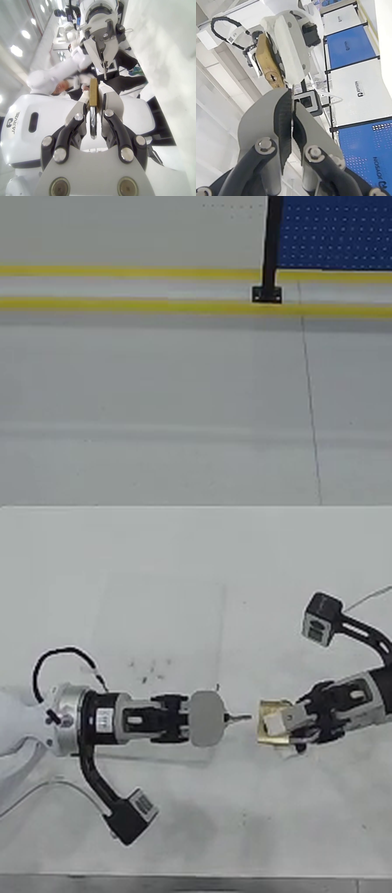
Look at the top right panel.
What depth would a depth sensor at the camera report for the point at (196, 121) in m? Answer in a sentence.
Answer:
The distance from the camera to the point at (196, 121) is 3.48m.
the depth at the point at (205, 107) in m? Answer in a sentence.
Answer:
The camera is separated from the point at (205, 107) by 3.71m.
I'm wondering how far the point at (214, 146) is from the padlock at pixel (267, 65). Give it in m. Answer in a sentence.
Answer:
From the padlock at pixel (267, 65) to the point at (214, 146) it is 4.07m.
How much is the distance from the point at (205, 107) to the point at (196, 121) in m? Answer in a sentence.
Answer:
distance from the point at (205, 107) to the point at (196, 121) is roughly 0.34m
